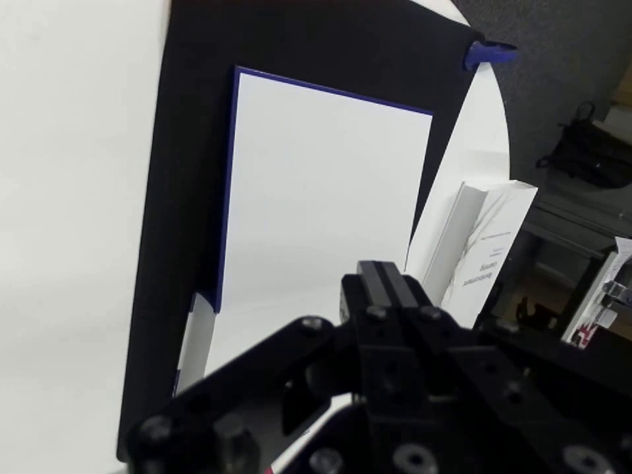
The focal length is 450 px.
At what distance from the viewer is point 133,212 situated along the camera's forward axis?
29.7 centimetres

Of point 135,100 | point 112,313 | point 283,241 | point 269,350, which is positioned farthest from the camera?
point 283,241

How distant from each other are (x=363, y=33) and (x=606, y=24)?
300.6 cm

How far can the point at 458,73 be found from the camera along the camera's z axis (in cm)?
49.2

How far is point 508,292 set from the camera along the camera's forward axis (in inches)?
133.06

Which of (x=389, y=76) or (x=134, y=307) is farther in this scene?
(x=389, y=76)

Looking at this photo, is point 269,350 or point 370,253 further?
point 370,253

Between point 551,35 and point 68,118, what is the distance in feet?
8.371

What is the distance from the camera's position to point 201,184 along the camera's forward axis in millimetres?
324

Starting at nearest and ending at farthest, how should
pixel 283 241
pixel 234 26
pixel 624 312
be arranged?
pixel 234 26, pixel 283 241, pixel 624 312

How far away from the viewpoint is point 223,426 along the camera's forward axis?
0.280 ft

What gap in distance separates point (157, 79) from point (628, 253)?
242.4 centimetres

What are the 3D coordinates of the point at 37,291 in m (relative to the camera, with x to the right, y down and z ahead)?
(-0.176, 0.035, 0.274)

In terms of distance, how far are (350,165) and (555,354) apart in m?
0.313

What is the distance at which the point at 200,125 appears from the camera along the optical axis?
0.992 ft

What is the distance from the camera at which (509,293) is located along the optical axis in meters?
3.370

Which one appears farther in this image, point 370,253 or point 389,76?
point 370,253

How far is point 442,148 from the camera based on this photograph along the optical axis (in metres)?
0.538

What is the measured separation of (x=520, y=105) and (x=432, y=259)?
2.036 meters

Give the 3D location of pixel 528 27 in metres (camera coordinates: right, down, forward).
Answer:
(0.944, -0.931, 2.067)

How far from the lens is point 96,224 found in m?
0.282

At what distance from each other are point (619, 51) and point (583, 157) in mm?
755

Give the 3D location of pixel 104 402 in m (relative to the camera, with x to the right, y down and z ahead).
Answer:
(-0.170, 0.133, 0.352)
